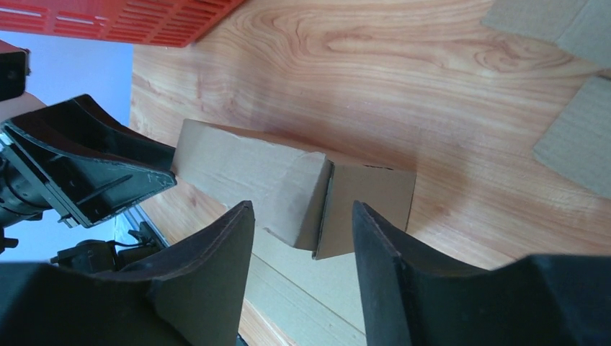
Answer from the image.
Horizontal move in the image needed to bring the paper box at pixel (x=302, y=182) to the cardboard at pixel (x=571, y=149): right.
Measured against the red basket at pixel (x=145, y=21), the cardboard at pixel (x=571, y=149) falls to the right in the image.
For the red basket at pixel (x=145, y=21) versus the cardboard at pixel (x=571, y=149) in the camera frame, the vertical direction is up.
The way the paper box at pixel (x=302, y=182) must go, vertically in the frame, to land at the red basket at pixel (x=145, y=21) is up.
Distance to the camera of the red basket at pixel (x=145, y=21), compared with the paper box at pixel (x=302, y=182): farther.
